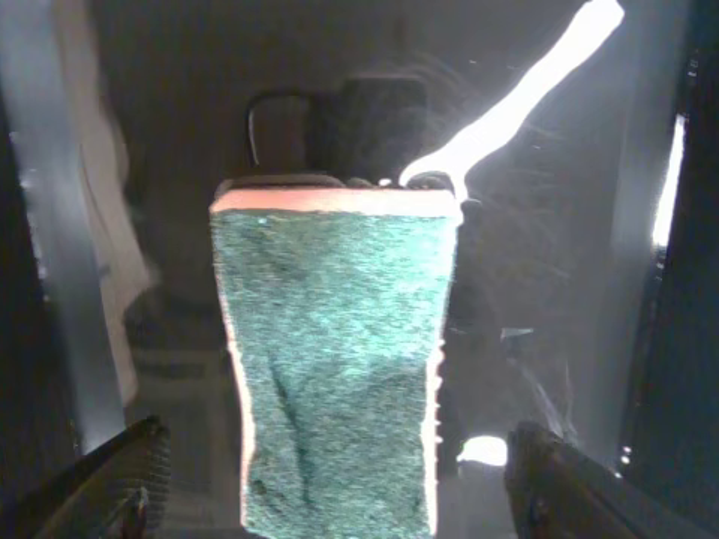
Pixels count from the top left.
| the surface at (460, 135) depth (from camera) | 125 mm |
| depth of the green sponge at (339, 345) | 111 mm |
